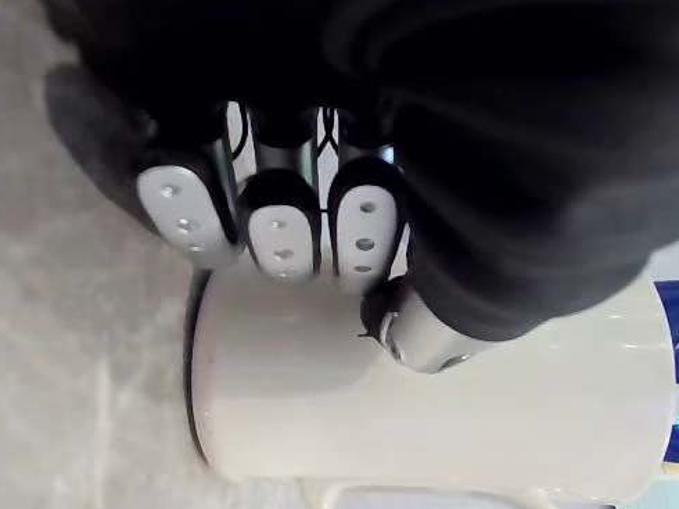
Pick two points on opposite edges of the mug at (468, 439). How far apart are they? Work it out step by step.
Actual size: about 14.6 cm
Endpoints: (194, 423), (664, 451)
Apparent size = sqrt((664 - 194)^2 + (451 - 423)^2) = 471 px
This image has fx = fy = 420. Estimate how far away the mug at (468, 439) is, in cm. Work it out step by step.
Distance from the camera = focal length * actual size / apparent size = 420 * 14.6 / 471 = 13.0 cm
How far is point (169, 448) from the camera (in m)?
0.127
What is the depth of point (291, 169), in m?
0.102
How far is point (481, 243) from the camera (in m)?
0.063
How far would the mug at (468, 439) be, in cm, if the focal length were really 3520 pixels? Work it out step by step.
Distance from the camera = focal length * actual size / apparent size = 3520 * 14.6 / 471 = 109.1 cm
